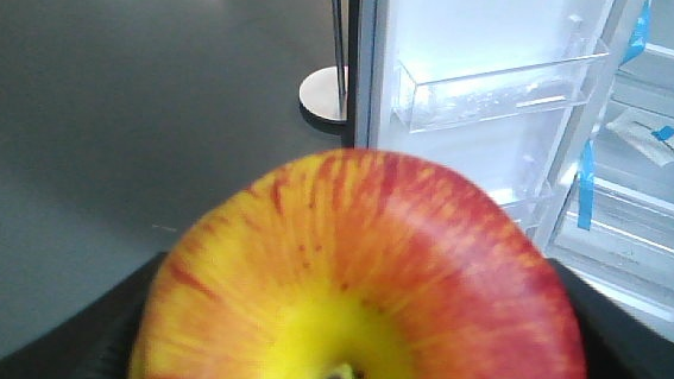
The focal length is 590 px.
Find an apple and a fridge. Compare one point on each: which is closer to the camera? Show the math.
Apple: at (359, 307), depth ≈ 8.5 cm
Fridge: at (545, 38), depth ≈ 81.8 cm
Compare the depths: 8.5 < 81.8
Closer: apple
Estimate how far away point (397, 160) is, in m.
0.098
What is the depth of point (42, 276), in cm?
139.1
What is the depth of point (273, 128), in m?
1.784
